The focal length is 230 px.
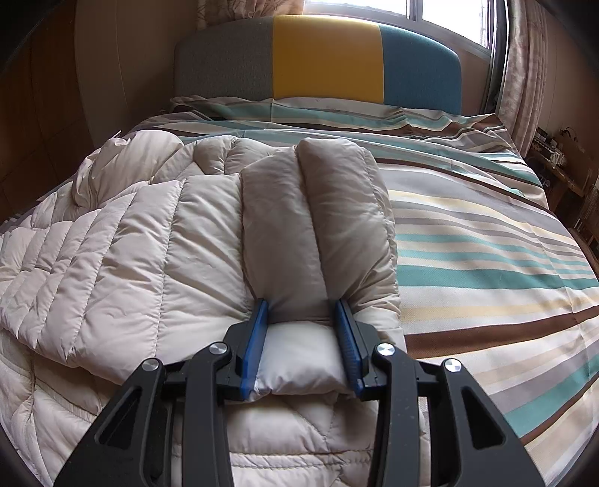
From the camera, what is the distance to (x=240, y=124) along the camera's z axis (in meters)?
0.53

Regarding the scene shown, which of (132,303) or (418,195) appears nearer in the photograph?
(132,303)

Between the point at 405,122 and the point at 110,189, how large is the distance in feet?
2.47

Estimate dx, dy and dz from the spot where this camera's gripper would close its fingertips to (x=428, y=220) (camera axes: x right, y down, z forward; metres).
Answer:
(0.113, -0.063, 0.052)

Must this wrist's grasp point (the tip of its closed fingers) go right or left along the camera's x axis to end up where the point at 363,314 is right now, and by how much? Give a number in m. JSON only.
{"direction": "right", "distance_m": 0.028}

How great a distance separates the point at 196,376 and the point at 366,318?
7.4 cm

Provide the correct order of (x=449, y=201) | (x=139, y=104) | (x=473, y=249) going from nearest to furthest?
(x=473, y=249) < (x=449, y=201) < (x=139, y=104)

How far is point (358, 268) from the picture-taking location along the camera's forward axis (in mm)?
100

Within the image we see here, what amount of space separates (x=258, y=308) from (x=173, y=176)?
0.488ft

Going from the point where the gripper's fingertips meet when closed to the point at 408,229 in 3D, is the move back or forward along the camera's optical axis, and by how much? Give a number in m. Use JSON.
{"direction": "forward", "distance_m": 0.045}

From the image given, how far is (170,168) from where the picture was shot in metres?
0.17

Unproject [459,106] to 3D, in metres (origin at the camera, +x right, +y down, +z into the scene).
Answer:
(0.634, -0.570, 0.619)

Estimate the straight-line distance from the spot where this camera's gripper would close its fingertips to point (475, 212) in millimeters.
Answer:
208

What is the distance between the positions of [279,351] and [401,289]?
9.7cm

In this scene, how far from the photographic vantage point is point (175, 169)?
17.4 cm

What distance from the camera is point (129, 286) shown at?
0.08 m

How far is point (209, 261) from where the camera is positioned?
10.1cm

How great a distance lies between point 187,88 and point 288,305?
869mm

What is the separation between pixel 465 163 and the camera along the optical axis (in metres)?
0.40

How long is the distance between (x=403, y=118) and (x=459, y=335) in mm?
718

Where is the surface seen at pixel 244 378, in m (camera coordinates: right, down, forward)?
(-0.017, 0.040, 0.062)

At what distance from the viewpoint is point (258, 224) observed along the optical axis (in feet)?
0.37

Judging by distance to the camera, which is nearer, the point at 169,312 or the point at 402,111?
the point at 169,312

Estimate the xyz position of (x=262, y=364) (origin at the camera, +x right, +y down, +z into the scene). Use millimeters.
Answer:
(-13, 41, 75)

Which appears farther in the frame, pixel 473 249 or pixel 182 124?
pixel 182 124

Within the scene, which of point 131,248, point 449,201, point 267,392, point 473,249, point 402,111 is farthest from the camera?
point 402,111

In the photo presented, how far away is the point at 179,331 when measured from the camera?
0.257ft
